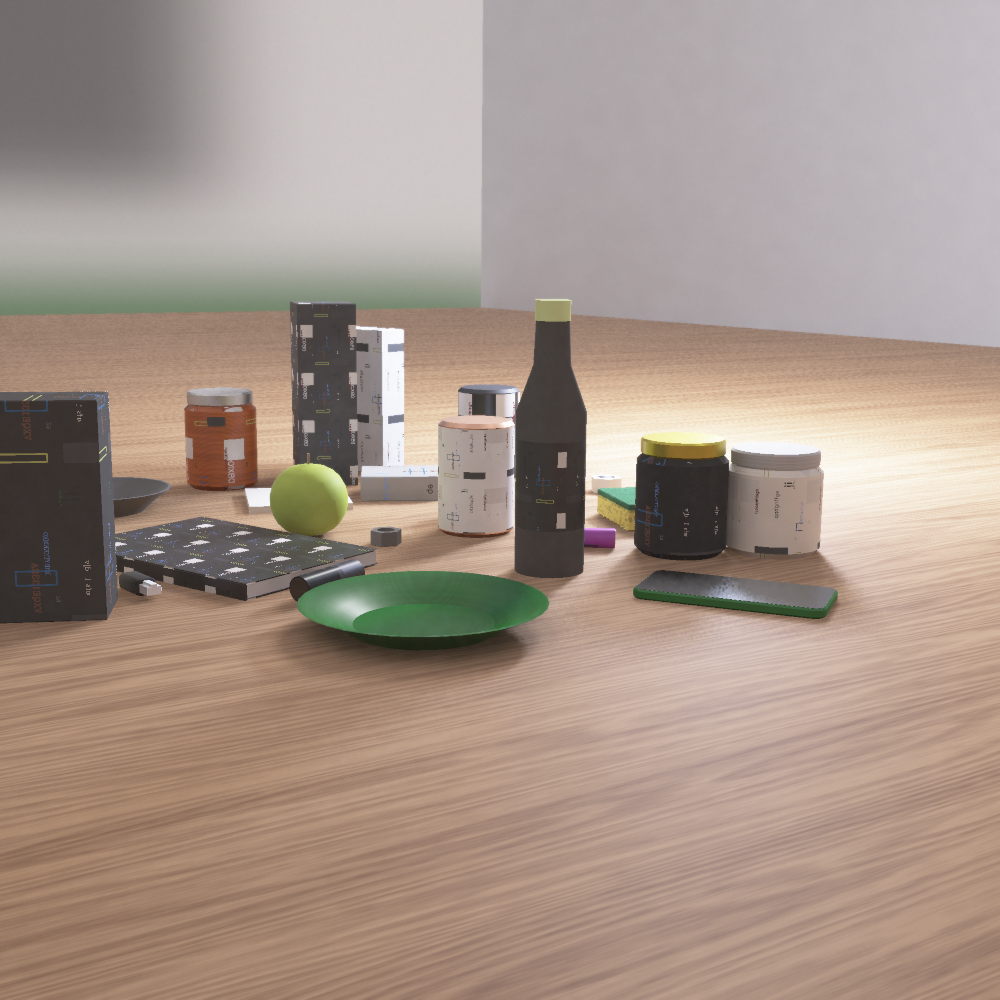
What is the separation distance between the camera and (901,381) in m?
2.86

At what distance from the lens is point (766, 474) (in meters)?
1.16

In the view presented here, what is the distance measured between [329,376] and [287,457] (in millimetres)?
263

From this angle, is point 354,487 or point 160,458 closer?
point 354,487

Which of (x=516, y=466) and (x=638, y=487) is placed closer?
(x=516, y=466)

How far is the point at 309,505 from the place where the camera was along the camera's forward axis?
4.000 ft

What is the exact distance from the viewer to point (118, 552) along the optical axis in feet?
3.68

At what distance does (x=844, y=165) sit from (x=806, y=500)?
3561mm

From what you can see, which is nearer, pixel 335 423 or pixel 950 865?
pixel 950 865

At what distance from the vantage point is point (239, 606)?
3.298ft

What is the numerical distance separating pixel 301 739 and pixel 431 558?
1.463ft

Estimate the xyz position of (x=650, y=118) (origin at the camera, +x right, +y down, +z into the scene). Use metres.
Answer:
(0.606, -1.536, 5.260)

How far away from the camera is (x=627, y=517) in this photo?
4.220ft

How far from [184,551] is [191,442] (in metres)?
0.38

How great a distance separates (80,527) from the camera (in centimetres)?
94.9

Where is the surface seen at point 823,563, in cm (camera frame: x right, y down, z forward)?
(28.8, 5.7, 116.3)

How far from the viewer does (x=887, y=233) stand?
14.084 feet
